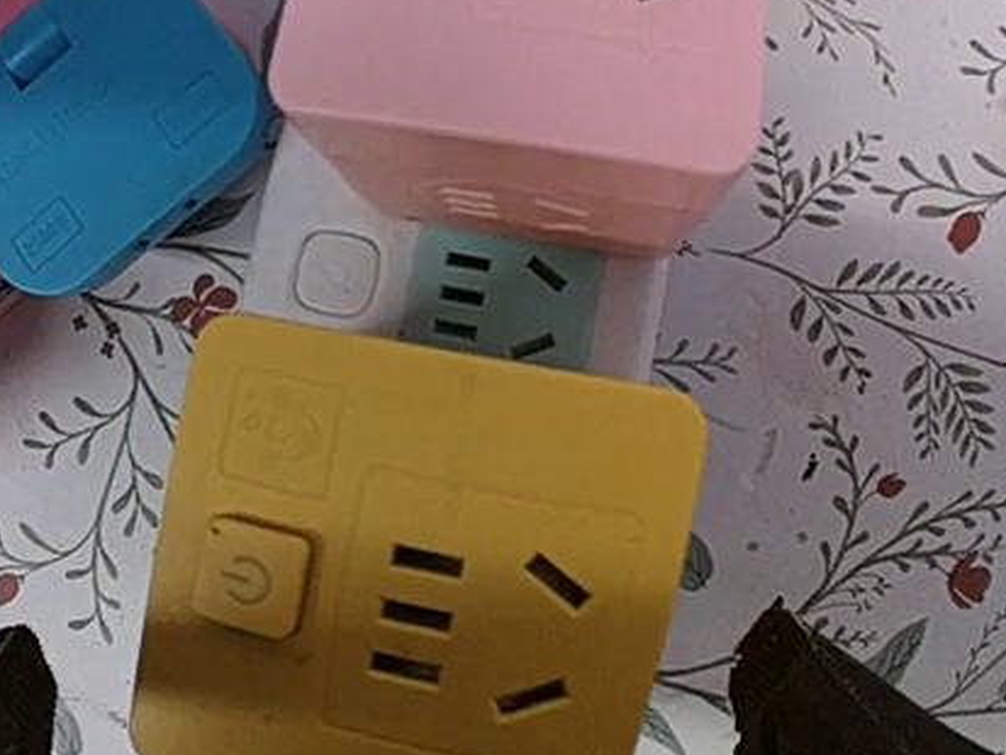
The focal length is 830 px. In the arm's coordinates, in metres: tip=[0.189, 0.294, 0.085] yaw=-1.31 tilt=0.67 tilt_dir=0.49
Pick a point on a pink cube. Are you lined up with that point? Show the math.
Pink cube: pixel (522, 37)
Going straight down, the gripper lands at: (396, 679)
Error right in the picture ~ 0.020 m
Error up in the picture ~ 0.074 m
Picture right, in the arm's axes = (cos(yaw), sin(yaw)) = (cos(-1.31), sin(-1.31)) = (0.258, -0.966)
Picture up, in the arm's axes = (-sin(yaw), cos(yaw)) = (0.966, 0.258)
Move = error right * picture right + error up * picture up = 0.020 * (0.258, -0.966) + 0.074 * (0.966, 0.258) = (0.077, 0.000) m
Target = tip + move = (0.189, 0.294) + (0.077, 0.000) = (0.266, 0.294) m
Distance to move = sqrt(0.077**2 + 0.000**2) = 0.077 m
Lined up (within 0.02 m)? 0.077 >= 0.02, so no
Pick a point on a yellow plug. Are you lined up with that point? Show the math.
Yellow plug: pixel (420, 544)
Going straight down, the gripper lands at: (396, 679)
Error right in the picture ~ 0.006 m
Error up in the picture ~ 0.019 m
Picture right, in the arm's axes = (cos(yaw), sin(yaw)) = (cos(-1.31), sin(-1.31)) = (0.258, -0.966)
Picture up, in the arm's axes = (-sin(yaw), cos(yaw)) = (0.966, 0.258)
Move = error right * picture right + error up * picture up = 0.006 * (0.258, -0.966) + 0.019 * (0.966, 0.258) = (0.020, -0.001) m
Target = tip + move = (0.189, 0.294) + (0.020, -0.001) = (0.209, 0.293) m
Distance to move = sqrt(0.020**2 + (-0.001)**2) = 0.02002 m
Lined up (within 0.02 m)? 0.02002 >= 0.02, so no
